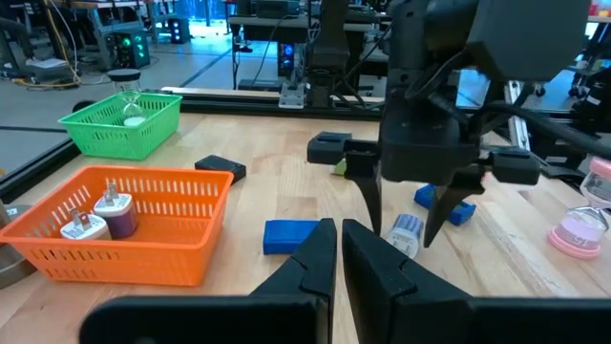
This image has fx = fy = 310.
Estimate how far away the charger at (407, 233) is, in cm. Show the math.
Actual size ≈ 2.5 cm
Edge pixels: (394, 227), (419, 240)
Size in the image = sqrt((419 - 394)^2 + (240 - 227)^2) = 28 px
Distance = focal length * actual size / size in the image = 310 * 2.5 / 28 = 27.7 cm
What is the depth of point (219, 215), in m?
0.271
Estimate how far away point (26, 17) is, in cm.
337.8
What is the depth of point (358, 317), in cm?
8.4
